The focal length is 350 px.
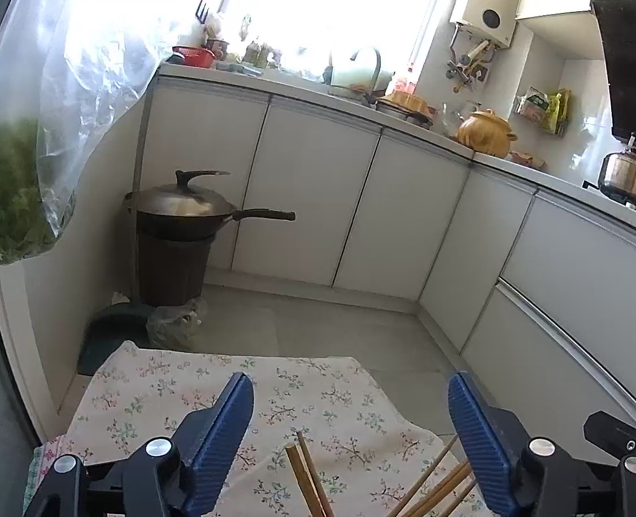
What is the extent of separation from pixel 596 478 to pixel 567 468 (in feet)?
0.042

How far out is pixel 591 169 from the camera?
1.179 m

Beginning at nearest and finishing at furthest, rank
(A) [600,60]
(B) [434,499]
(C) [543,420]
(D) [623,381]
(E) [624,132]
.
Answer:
(B) [434,499], (D) [623,381], (C) [543,420], (E) [624,132], (A) [600,60]

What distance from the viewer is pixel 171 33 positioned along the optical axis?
93.4 cm

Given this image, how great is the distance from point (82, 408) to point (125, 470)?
1.530ft

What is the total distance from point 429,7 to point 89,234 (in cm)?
194.4

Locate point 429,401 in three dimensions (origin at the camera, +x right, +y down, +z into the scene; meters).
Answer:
(0.351, 0.453, 1.001)

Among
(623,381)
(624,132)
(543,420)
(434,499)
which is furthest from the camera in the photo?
(624,132)

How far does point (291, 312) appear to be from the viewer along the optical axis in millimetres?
1307

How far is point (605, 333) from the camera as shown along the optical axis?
60.3cm

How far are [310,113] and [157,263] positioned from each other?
0.677 m

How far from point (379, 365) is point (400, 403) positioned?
183 mm

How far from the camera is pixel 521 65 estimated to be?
1.340 meters

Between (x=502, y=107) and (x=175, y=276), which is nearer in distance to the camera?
(x=175, y=276)

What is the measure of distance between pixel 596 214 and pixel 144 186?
1.367 metres

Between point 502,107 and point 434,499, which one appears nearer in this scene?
point 434,499

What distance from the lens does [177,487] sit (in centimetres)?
6.5

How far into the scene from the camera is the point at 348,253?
1338 millimetres

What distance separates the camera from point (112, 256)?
961mm

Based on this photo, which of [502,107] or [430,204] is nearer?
[430,204]

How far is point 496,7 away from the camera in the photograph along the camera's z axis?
1.301 metres

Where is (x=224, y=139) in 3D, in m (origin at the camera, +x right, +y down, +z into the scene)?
(-0.313, -0.395, 1.079)

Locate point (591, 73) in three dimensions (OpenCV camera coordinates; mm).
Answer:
(1307, -977, 1144)
